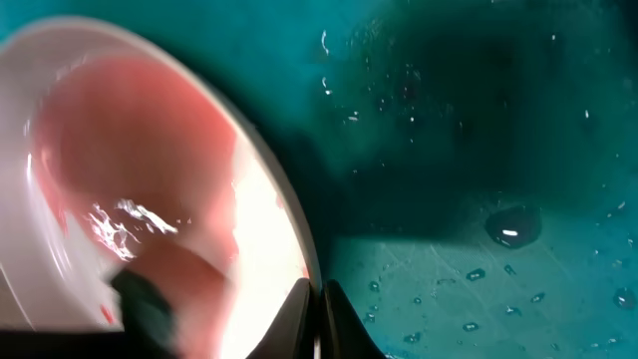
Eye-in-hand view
Which way must you shift to be aligned with the turquoise tray @ x=478, y=119: left or right?
right

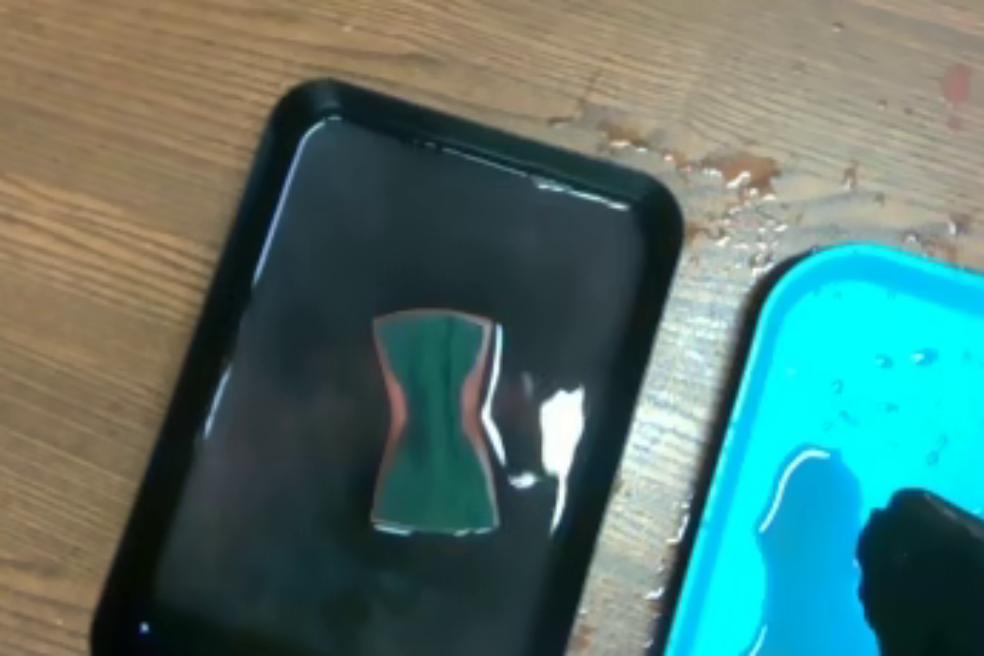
Which way must you shift to be aligned with the small black tray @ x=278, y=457: left or right?
left

